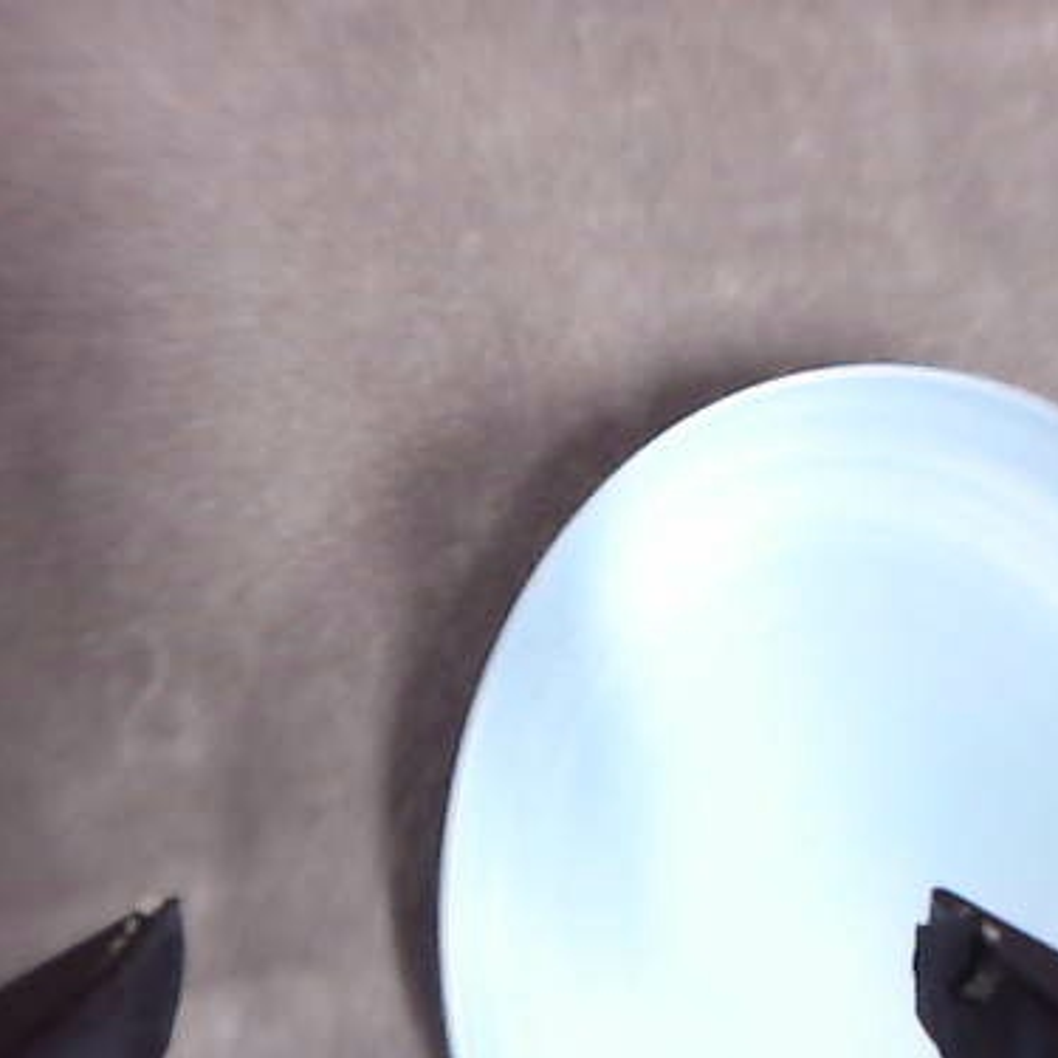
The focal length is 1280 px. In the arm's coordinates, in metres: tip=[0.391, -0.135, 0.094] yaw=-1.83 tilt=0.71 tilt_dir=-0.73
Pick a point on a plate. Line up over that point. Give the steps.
Plate: pixel (898, 873)
Going straight down, the gripper lands at: (360, 972)
Gap right in the image ≈ 0.105 m
Gap up in the image ≈ 0.020 m
Image right, in the arm's axes = (cos(yaw), sin(yaw)) = (cos(-1.83), sin(-1.83)) = (-0.256, -0.967)
Image up, in the arm's axes = (-sin(yaw), cos(yaw)) = (0.967, -0.256)
Move = gap right × image right + gap up × image up = 0.105 × (-0.256, -0.967) + 0.020 × (0.967, -0.256) = (-0.008, -0.107) m
Goal = tip + move = (0.391, -0.135) + (-0.008, -0.107) = (0.383, -0.242) m
Length of the move = √((-0.008)² + (-0.107)²) = 0.107 m
Lined up already (within 0.02 m)? 0.107 ≥ 0.02, so no
